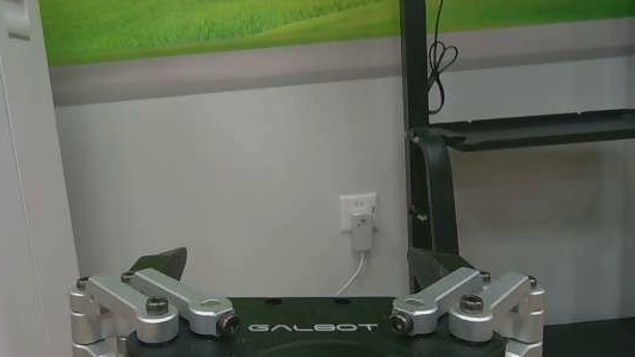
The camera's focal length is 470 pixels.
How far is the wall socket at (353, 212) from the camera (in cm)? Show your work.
True span ≈ 8.0 cm
Opposite edges: (340, 212), (376, 212)
Span in the image = 376 − 340 = 36 px
Depth = focal length × true span ÷ span in the image = 470 × 8.0 ÷ 36 = 104.4 cm
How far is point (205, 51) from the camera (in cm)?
100.0
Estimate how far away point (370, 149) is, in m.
1.047
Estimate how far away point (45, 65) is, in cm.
77.6
